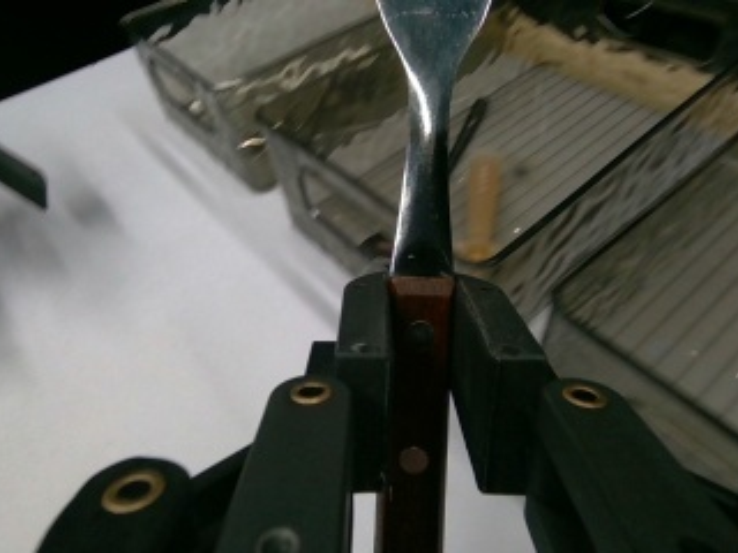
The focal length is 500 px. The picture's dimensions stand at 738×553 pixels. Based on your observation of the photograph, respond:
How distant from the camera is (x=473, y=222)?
0.930ft

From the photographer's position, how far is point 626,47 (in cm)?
34.7

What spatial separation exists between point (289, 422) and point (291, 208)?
23.5 centimetres

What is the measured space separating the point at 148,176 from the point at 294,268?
0.15 metres

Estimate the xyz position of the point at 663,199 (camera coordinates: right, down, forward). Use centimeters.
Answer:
(11.0, -2.9, 18.7)

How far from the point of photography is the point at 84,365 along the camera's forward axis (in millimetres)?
259

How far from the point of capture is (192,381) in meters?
0.24

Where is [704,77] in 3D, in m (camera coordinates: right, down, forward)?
(0.214, -0.128, 0.318)

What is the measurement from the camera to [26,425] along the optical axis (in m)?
0.24

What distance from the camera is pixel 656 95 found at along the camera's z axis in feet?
1.12

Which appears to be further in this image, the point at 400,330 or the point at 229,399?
the point at 229,399

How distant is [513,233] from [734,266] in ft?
0.36

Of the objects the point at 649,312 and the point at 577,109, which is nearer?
the point at 649,312

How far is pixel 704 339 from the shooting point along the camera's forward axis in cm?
22.7

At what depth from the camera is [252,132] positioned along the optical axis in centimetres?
29.7

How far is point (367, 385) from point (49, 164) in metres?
0.41

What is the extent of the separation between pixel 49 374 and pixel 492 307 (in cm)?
25.8

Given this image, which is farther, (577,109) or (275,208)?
(577,109)

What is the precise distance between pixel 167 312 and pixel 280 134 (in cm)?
11.7

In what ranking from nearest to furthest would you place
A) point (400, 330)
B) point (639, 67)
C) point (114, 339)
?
point (400, 330) < point (114, 339) < point (639, 67)

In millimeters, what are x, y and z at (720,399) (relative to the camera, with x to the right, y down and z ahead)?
(147, 52, 209)

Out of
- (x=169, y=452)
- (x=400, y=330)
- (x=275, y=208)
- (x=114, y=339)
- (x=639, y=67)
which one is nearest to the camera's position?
(x=400, y=330)

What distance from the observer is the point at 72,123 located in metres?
0.42
